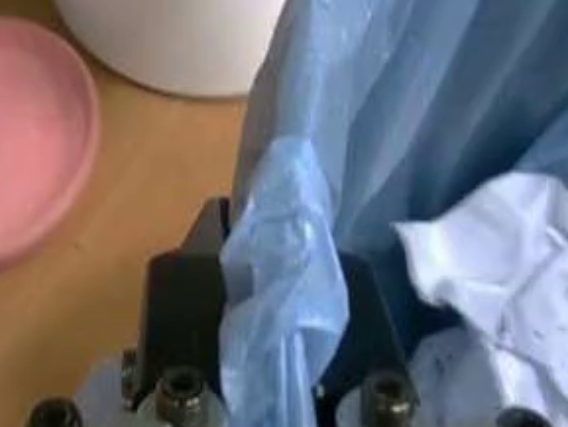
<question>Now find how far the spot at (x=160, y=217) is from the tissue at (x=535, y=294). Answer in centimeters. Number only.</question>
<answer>37.0</answer>
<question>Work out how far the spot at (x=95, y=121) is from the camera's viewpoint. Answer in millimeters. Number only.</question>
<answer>541</answer>
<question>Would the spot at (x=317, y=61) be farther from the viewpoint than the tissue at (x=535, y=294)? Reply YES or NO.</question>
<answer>NO</answer>
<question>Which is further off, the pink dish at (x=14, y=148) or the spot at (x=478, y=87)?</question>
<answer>pink dish at (x=14, y=148)</answer>
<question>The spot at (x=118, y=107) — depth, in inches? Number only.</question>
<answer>23.2</answer>
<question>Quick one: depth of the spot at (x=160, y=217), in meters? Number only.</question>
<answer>0.543</answer>
